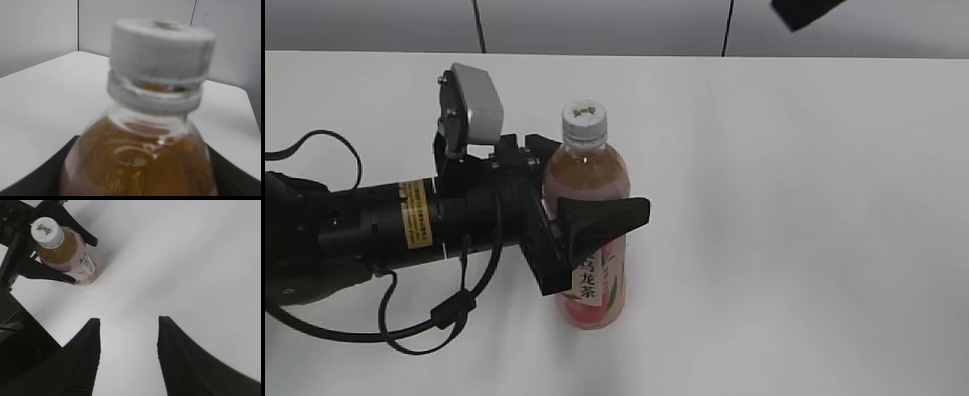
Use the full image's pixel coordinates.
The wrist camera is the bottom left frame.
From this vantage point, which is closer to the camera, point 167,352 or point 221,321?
point 167,352

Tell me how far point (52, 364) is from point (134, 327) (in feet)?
1.155

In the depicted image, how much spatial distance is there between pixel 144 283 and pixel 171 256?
0.085 meters

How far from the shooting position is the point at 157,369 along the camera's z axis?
411 mm

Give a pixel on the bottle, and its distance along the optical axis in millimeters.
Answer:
[79,261], 273 millimeters

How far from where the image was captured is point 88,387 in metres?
0.094

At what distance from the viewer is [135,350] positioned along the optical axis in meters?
0.415

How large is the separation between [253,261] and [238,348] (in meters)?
0.188

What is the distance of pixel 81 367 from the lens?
0.080m

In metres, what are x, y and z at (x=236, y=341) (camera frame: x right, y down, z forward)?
(0.219, 0.106, 0.419)

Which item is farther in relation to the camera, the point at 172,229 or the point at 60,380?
the point at 172,229

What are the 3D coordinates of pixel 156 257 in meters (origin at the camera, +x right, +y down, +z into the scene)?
(0.054, -0.072, 0.437)

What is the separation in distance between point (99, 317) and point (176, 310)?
0.540 ft

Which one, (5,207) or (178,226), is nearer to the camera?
(5,207)

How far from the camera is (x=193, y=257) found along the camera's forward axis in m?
0.438

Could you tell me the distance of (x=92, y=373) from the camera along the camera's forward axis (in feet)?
0.328

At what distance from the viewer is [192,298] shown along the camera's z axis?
42.8 cm

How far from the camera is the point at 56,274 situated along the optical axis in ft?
0.848
